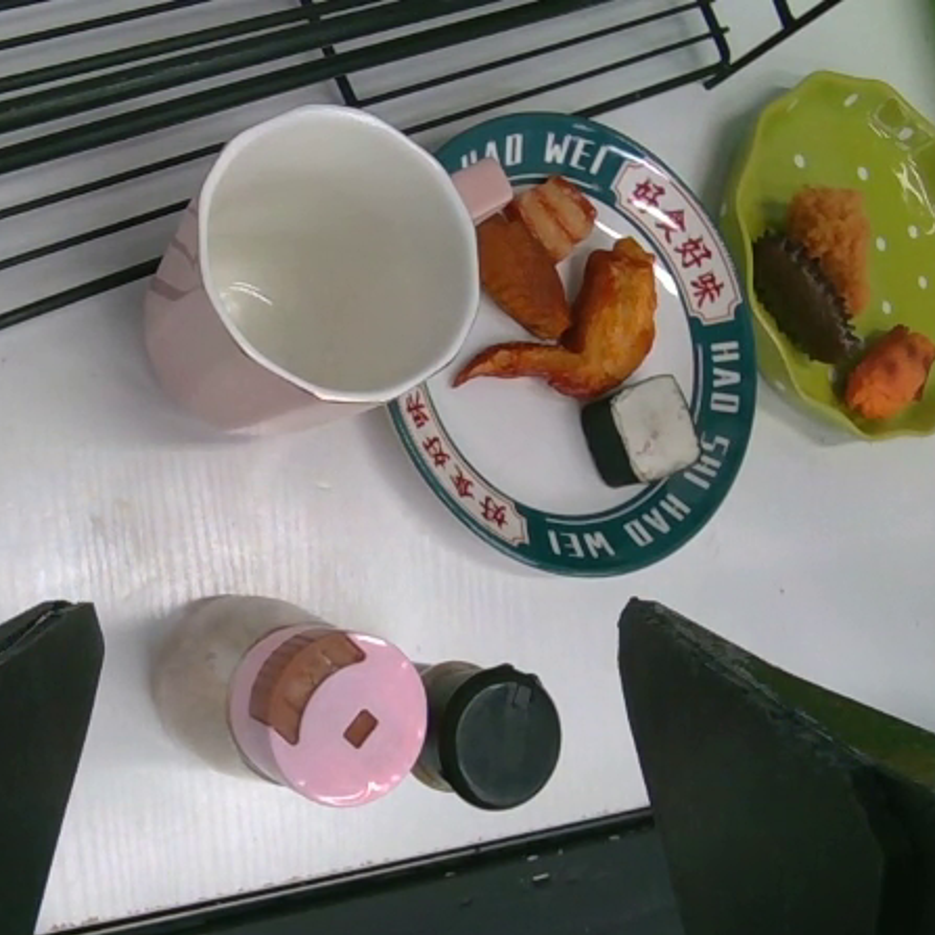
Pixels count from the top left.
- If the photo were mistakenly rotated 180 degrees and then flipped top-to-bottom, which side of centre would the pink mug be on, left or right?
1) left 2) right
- 2
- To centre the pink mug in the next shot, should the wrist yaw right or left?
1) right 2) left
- 2
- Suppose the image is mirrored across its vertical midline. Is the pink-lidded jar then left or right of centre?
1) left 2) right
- 2
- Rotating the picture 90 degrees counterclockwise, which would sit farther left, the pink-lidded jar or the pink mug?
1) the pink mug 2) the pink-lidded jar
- 1
